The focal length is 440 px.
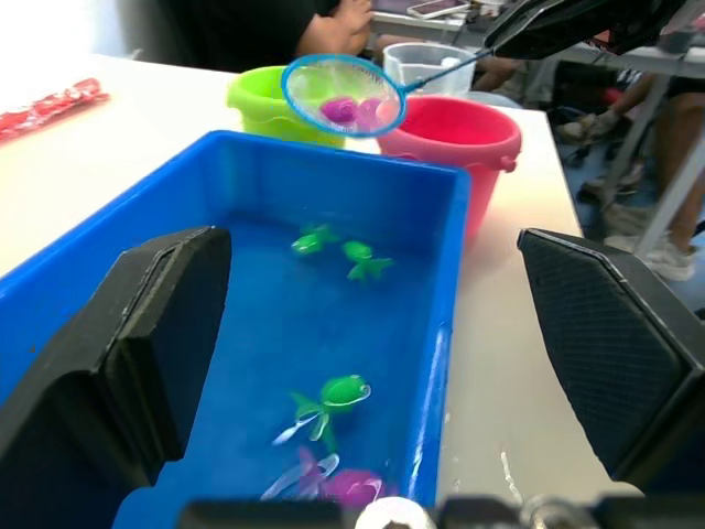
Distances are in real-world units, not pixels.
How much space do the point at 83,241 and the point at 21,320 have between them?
0.152ft

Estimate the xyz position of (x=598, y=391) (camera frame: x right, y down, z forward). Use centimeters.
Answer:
(4.1, 2.1, 7.1)

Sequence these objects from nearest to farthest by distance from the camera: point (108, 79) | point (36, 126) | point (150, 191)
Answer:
1. point (150, 191)
2. point (36, 126)
3. point (108, 79)

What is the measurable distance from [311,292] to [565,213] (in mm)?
278

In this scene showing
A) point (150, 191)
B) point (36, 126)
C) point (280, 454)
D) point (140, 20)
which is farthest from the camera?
point (140, 20)

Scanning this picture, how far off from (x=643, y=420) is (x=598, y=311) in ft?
0.06

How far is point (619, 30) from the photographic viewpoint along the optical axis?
9.18 inches

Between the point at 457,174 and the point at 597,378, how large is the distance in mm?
228

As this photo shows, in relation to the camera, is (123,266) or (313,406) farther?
(313,406)

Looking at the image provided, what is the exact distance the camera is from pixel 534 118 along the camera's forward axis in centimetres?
62.1

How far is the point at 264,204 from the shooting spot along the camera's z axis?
334 millimetres

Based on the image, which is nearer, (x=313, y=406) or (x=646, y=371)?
(x=646, y=371)

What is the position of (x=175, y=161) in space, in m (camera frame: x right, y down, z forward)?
(-0.115, -0.066, 0.282)

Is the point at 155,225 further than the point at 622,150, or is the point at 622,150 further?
the point at 622,150

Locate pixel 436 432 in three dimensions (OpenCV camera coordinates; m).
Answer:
(0.028, 0.056, 0.141)

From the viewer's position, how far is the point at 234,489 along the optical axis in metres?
0.18

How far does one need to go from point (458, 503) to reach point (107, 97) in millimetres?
714

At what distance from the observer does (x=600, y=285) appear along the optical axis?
2.76 inches

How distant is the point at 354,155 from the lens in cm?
28.8

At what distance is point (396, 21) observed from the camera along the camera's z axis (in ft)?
3.65

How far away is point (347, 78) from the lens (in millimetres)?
294

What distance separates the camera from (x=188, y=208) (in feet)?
1.00

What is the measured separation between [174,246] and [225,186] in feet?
0.90
